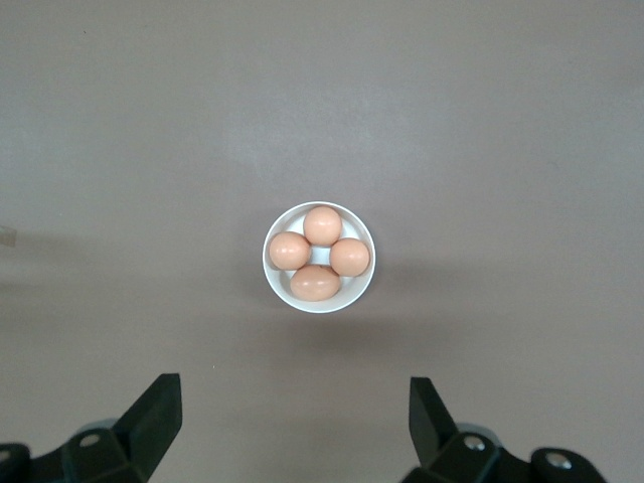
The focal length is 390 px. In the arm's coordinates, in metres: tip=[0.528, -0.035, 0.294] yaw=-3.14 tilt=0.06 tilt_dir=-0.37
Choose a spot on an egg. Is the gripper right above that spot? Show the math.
Egg: at (314, 282)
Where the gripper would land: (325, 275)
Error right in the picture ≈ -0.012 m
Error up in the picture ≈ -0.007 m
Picture right, in the arm's axes = (cos(yaw), sin(yaw)) = (cos(-3.14), sin(-3.14)) = (-1.000, -0.002)
Picture up, in the arm's axes = (-sin(yaw), cos(yaw)) = (0.002, -1.000)
Move = error right × picture right + error up × picture up = -0.012 × (-1.000, -0.002) + (-0.007) × (0.002, -1.000) = (0.012, 0.007) m
New position = tip + move = (0.528, -0.035) + (0.012, 0.007) = (0.540, -0.028) m
Distance to move = √(0.012² + 0.007²) = 0.014 m
Lined up (within 0.02 m)? 0.014 < 0.02, so yes
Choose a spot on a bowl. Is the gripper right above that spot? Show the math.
Bowl: at (292, 220)
Where the gripper would land: (325, 275)
Error right in the picture ≈ -0.037 m
Error up in the picture ≈ 0.059 m
Picture right, in the arm's axes = (cos(yaw), sin(yaw)) = (cos(-3.14), sin(-3.14)) = (-1.000, -0.002)
Picture up, in the arm's axes = (-sin(yaw), cos(yaw)) = (0.002, -1.000)
Move = error right × picture right + error up × picture up = -0.037 × (-1.000, -0.002) + 0.059 × (0.002, -1.000) = (0.037, -0.059) m
New position = tip + move = (0.528, -0.035) + (0.037, -0.059) = (0.565, -0.094) m
Distance to move = √(0.037² + (-0.059)²) = 0.070 m
Lined up (within 0.02 m)? 0.070 ≥ 0.02, so no
